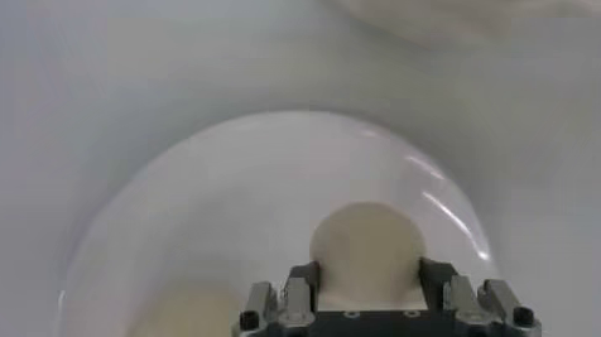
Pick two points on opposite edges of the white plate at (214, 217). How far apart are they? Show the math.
Actual size ~ 25.6 cm
Edge pixels: (62, 299), (442, 172)
Apparent size = sqrt((442 - 62)**2 + (299 - 172)**2) = 401 px
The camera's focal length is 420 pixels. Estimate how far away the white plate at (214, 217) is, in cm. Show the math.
Depth = focal length * actual size / apparent size = 420 * 25.6 / 401 = 26.8 cm
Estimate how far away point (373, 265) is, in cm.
22.7
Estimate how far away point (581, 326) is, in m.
0.352
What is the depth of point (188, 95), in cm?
28.1
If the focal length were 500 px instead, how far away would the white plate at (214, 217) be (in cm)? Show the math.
Depth = focal length * actual size / apparent size = 500 * 25.6 / 401 = 31.9 cm
